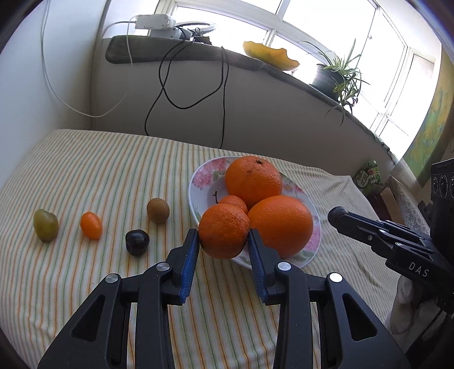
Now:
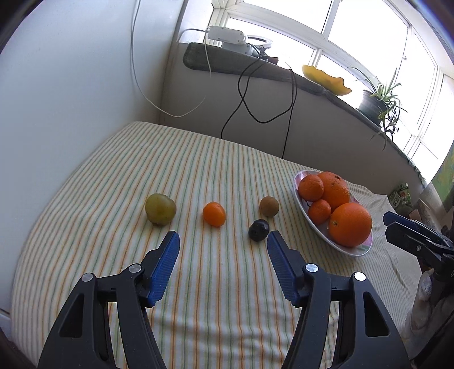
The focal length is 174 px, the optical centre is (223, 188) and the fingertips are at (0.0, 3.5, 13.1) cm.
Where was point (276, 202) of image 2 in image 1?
[164, 205]
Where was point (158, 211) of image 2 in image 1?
[38, 227]
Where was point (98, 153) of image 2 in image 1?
[19, 168]
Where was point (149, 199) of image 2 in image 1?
[34, 215]
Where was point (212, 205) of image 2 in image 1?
[87, 215]
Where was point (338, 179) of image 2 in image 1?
[259, 165]
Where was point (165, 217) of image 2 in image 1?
[45, 232]
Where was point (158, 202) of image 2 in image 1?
[38, 218]
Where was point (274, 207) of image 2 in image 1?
[162, 210]
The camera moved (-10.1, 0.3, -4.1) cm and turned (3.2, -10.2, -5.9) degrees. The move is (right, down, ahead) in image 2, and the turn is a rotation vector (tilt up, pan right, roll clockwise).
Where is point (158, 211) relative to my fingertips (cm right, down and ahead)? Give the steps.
Match in image 1: (38, 227)
Lens distortion: too large to triangulate
Depth by eye ≈ 16.1 cm
Right of the camera ≈ -6.4 cm
Down from the camera ≈ 2.3 cm
From the fingertips = (right, down, depth) − fingertips = (-6.4, 2.3, 16.1) − (0.0, 3.5, 13.1) = (-6.4, -1.2, 3.0) cm
Is that point where the fingertips would close? no
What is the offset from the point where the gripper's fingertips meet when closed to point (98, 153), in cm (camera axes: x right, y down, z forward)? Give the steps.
Match in image 1: (19, 168)
Lens distortion: too large to triangulate
Depth by eye ≈ 22.0 cm
Right of the camera ≈ -20.0 cm
Down from the camera ≈ -5.6 cm
From the fingertips = (right, down, depth) − fingertips = (-20.0, -5.6, 22.0) − (0.0, 3.5, 13.1) = (-20.0, -9.1, 8.9) cm
Is that point where the fingertips would close? no
